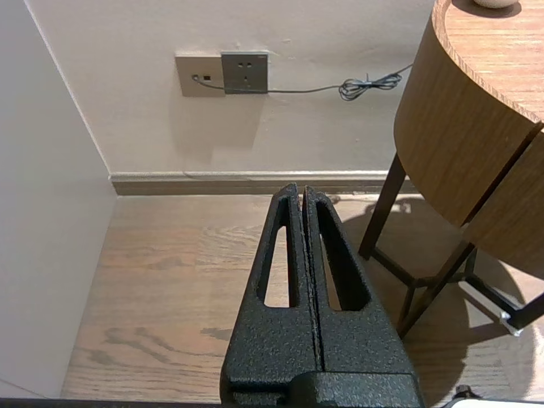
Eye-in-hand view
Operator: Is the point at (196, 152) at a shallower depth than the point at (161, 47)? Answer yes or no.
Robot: No.
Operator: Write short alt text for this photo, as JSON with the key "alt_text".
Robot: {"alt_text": "A black robot gripper points toward a pale wall with outlets and a cable, beside a rounded wooden table with dark legs."}
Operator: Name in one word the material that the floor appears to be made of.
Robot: Wood
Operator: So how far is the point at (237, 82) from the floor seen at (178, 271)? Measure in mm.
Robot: About 397 millimeters.
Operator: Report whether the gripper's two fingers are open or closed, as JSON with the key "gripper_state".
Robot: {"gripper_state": "closed"}
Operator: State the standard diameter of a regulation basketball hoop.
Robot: 18 inches (about 46 cm)
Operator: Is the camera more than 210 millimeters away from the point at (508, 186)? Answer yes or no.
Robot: Yes.
